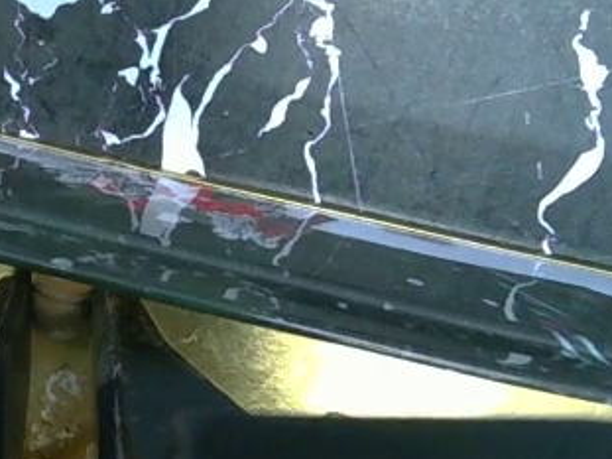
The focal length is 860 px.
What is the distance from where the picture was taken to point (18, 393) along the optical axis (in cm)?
12.0

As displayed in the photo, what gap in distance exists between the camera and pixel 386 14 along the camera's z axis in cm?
14.6

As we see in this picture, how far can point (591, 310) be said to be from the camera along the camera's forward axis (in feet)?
0.434

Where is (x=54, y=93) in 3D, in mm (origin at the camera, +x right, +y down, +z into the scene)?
(-44, -24, 143)

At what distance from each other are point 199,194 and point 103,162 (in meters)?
0.020

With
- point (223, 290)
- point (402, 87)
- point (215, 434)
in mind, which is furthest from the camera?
point (402, 87)

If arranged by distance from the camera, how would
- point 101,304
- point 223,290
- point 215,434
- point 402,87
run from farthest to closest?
point 402,87
point 101,304
point 223,290
point 215,434

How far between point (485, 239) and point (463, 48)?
0.109 feet

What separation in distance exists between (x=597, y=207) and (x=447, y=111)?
31mm

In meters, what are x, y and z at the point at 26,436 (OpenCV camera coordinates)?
(-0.050, 0.038, 0.149)

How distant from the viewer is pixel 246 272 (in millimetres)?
106

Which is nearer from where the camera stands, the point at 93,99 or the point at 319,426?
the point at 319,426

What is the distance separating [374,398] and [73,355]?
54mm

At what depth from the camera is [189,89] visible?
14.5cm

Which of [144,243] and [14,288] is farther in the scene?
[14,288]

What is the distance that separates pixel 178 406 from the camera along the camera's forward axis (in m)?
0.087

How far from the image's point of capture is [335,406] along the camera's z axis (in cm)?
16.0

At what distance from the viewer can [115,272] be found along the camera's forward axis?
0.098 metres

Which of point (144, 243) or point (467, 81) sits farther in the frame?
point (467, 81)

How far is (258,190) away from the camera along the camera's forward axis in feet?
0.497

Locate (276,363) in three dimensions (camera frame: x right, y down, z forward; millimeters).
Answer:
(-6, 24, 157)
